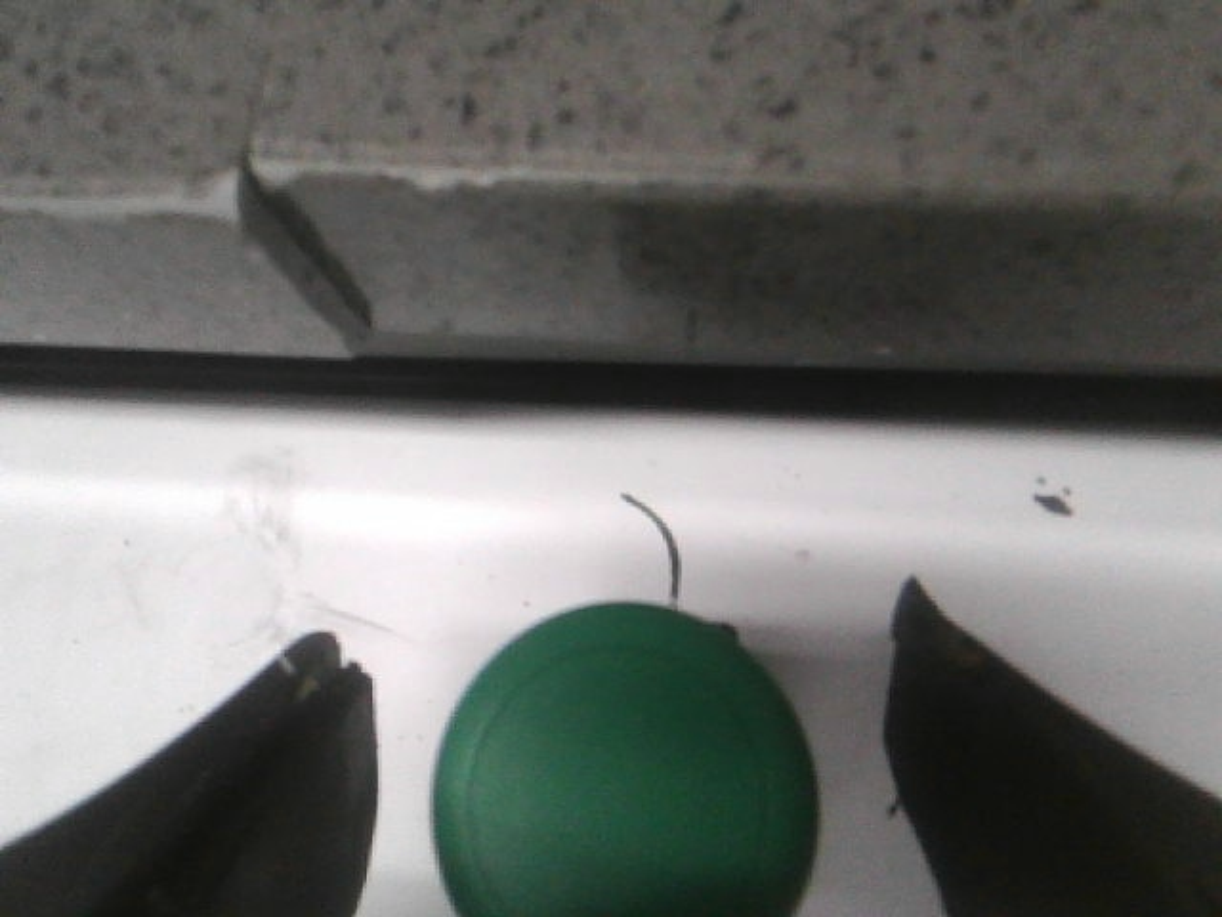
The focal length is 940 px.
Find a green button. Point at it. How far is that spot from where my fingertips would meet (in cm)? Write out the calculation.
Where the fingertips would meet: pixel (629, 694), depth ≈ 11.7 cm
Green button: pixel (625, 774), depth ≈ 9.5 cm
Ahead = object depth − fingertip depth = 9.5 − 11.7 = -2.2 cm
Right of the fingertips ≈ -0.1 cm
Down from the fingertips ≈ 0.2 cm
Straight-line distance = √(ahead² + right² + down²) = √((-2.2)² + (-0.1)² + 0.2²) = 2.2 cm
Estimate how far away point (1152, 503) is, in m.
0.17
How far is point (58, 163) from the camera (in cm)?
10.0
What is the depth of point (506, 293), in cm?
11.8
